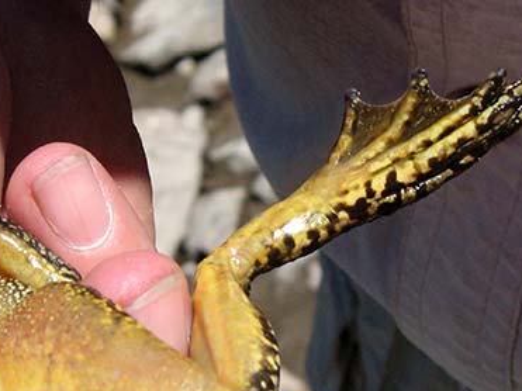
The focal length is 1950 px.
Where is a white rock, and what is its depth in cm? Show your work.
Location: (172, 166)
Edge pixels: (172, 110), (173, 253)
Size in the image = √((173 − 172)² + (253 − 110)²) = 143 px
Actual size ≈ 14.0 cm
Depth = focal length × actual size / size in the image = 1950 × 14.0 / 143 = 190.9 cm
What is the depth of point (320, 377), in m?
1.12
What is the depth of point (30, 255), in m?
0.83
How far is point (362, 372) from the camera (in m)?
1.08
